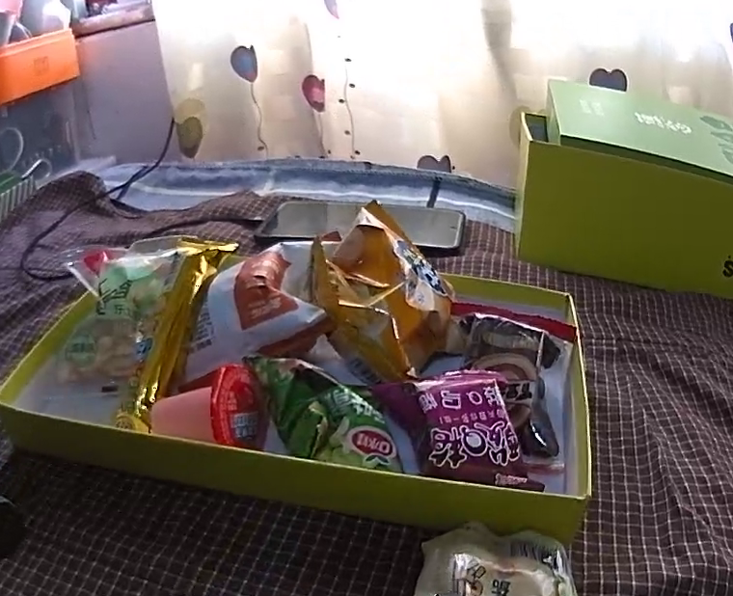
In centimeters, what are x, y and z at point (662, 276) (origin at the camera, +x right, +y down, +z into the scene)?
(22.0, -2.8, 40.9)

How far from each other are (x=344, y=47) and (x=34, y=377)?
1.586 feet

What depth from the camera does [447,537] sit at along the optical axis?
0.676ft

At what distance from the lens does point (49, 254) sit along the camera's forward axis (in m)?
0.464

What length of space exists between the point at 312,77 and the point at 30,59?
14.31 inches

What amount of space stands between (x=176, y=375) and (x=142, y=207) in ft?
1.155

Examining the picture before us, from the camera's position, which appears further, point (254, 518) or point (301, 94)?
point (301, 94)

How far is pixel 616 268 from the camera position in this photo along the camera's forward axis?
416mm

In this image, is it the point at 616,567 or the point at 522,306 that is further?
the point at 522,306

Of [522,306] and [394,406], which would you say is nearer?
[394,406]

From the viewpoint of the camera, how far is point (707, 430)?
278mm

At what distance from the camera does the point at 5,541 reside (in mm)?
138

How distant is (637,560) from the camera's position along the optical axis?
204mm

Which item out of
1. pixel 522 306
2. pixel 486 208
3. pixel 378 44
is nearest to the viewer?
pixel 522 306

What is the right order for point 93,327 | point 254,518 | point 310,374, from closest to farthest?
1. point 254,518
2. point 310,374
3. point 93,327

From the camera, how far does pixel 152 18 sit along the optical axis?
29.36 inches

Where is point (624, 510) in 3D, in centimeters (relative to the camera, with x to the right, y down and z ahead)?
(11.6, 8.6, 23.1)

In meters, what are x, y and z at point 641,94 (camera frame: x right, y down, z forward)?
(0.298, -0.240, 0.578)

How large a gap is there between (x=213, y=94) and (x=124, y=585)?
579 millimetres

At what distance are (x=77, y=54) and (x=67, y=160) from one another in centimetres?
16.5

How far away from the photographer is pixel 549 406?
0.274 metres

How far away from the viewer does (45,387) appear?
0.944 feet

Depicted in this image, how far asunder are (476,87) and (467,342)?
45.0 cm
